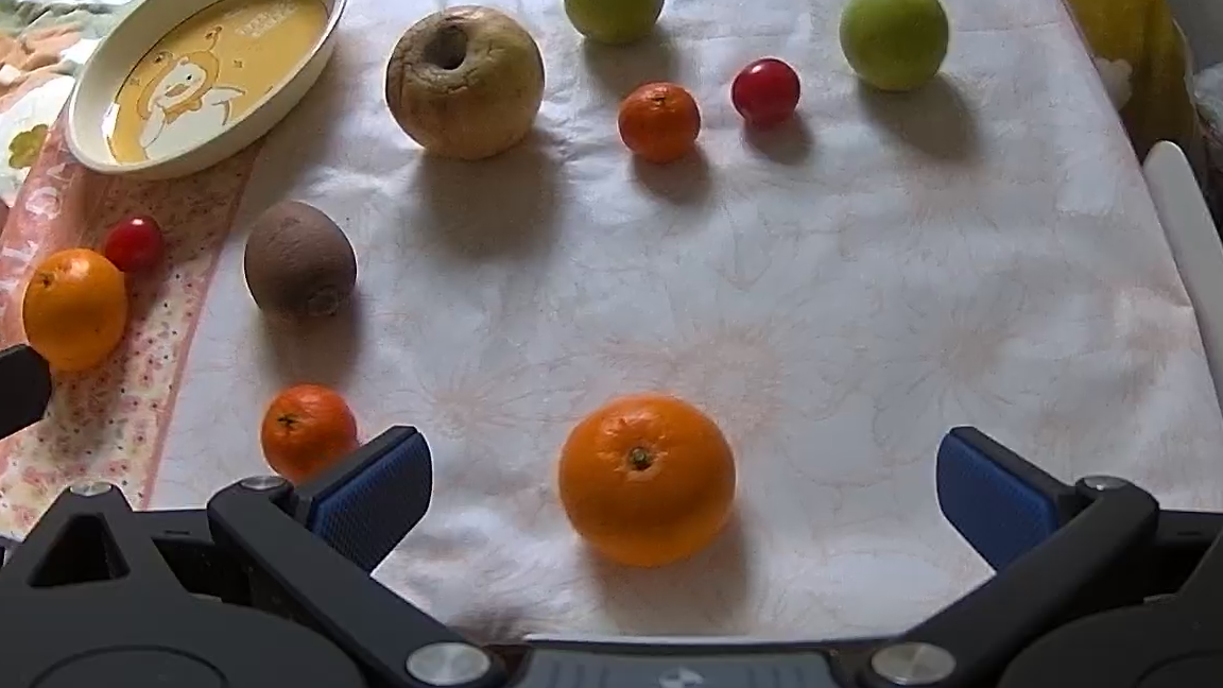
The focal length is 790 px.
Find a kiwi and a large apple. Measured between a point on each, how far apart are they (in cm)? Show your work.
Kiwi: pixel (298, 260), depth: about 30.2 cm
Large apple: pixel (464, 84), depth: about 32.5 cm
Difference across the image: about 10.0 cm
Depth difference = 32.5 - 30.2 = 2.3 cm
Total distance = sqrt(difference across the image^2 + depth difference^2) = sqrt(10.0^2 + 2.3^2) = 10.3 cm
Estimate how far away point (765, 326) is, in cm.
31.2
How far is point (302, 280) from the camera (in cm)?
30.0
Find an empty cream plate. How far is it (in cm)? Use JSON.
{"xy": [316, 48], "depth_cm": 37.6}
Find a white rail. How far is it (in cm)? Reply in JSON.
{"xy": [1220, 296], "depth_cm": 27.2}
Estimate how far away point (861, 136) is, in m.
0.36
